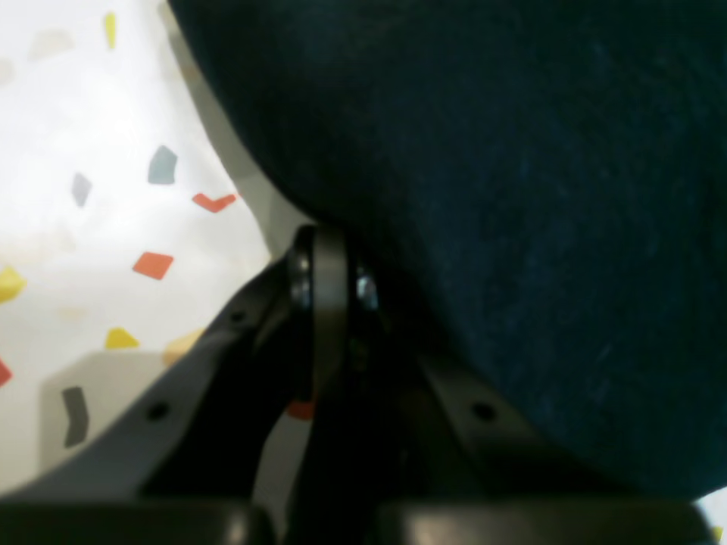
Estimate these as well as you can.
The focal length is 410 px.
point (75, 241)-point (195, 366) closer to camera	point (195, 366)
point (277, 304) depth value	0.090 meters
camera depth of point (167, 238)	0.102 meters
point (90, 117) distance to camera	0.095 meters
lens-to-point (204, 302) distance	0.104 meters
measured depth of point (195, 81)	0.104 meters
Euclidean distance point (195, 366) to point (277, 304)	0.025 meters
